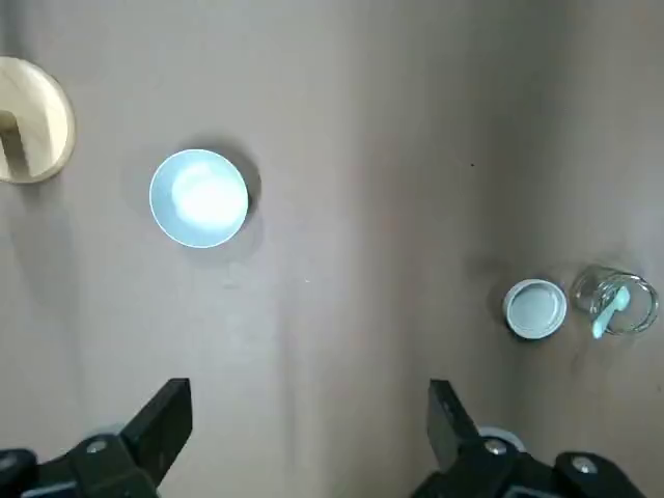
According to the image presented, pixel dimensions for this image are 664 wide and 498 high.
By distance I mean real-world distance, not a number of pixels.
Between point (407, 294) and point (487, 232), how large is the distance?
0.452 ft

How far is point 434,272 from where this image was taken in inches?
22.01

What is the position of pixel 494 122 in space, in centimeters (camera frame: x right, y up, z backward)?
(21.0, 17.3, -52.4)

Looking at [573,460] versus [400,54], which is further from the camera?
[400,54]

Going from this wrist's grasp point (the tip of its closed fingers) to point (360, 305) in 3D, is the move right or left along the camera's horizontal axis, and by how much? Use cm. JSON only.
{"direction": "right", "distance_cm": 4.6}

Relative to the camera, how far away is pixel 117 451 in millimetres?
94

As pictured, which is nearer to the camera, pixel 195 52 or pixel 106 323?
pixel 195 52

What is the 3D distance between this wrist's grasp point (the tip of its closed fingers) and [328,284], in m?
0.40

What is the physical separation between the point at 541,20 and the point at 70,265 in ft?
2.28

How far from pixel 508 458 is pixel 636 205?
23.86 inches

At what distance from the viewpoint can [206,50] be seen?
1.633 feet

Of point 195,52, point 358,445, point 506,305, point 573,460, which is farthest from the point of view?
point 358,445

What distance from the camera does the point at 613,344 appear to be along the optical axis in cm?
58.9

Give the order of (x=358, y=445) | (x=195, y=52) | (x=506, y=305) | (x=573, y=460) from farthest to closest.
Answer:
(x=358, y=445), (x=506, y=305), (x=195, y=52), (x=573, y=460)

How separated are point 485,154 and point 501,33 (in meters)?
0.15

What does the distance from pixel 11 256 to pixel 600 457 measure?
66.8 centimetres

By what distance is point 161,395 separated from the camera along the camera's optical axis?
0.12 m

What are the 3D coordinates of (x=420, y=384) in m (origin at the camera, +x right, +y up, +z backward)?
(0.128, -0.190, -0.590)

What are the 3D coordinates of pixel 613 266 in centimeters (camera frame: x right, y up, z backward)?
(39.7, -1.6, -56.6)

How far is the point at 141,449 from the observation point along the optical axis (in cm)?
10.6

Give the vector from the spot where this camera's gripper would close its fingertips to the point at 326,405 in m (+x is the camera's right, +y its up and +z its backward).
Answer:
(-0.003, -0.171, -0.435)

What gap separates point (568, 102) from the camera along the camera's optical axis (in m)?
0.52

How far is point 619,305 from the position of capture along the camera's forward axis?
53.2cm

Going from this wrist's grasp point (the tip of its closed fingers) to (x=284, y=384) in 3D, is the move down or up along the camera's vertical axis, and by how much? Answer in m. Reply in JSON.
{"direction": "down", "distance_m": 0.137}

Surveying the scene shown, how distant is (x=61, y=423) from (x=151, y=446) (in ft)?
2.03

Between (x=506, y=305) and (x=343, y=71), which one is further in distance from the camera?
(x=506, y=305)

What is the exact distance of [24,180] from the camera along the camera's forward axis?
51.1 centimetres
